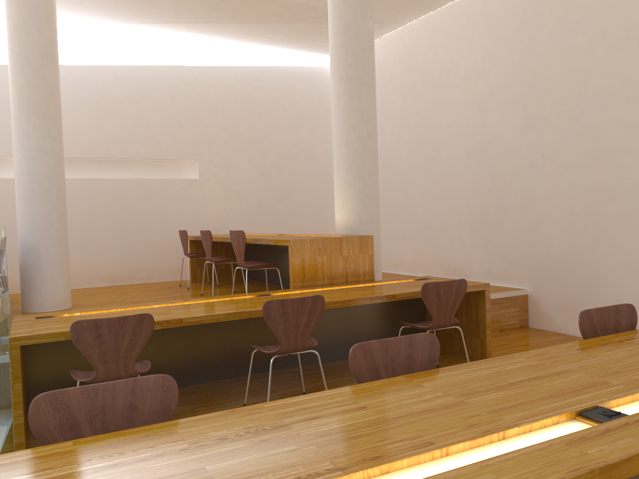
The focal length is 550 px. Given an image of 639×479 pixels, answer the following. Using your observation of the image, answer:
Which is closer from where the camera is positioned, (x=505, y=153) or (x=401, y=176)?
(x=505, y=153)

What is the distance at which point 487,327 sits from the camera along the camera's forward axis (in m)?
4.18

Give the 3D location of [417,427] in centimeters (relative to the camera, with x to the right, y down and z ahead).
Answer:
(24, 47, 137)

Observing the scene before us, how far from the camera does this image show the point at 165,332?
12.4 feet

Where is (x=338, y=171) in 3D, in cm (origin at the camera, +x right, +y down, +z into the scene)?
(18, -63, 515)

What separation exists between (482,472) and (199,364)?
10.0 feet

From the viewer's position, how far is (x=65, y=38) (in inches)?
274

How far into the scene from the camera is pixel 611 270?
15.3 feet

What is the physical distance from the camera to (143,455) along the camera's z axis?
126 cm

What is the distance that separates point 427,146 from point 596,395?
542 cm

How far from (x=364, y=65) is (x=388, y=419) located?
164 inches

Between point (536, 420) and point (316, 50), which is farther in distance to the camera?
point (316, 50)

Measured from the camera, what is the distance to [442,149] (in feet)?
21.2

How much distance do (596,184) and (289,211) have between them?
4519 mm

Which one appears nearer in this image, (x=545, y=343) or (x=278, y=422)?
(x=278, y=422)

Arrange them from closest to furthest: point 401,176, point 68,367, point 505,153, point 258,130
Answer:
point 68,367, point 505,153, point 401,176, point 258,130

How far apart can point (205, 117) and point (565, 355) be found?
6515 millimetres

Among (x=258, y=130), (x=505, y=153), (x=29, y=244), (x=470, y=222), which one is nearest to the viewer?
(x=29, y=244)

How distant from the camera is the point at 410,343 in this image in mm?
2021

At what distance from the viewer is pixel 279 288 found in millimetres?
6221

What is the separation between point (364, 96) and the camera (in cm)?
506

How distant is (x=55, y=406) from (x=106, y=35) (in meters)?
6.80

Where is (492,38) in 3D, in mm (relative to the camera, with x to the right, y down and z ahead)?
(1779, -2075, 5707)
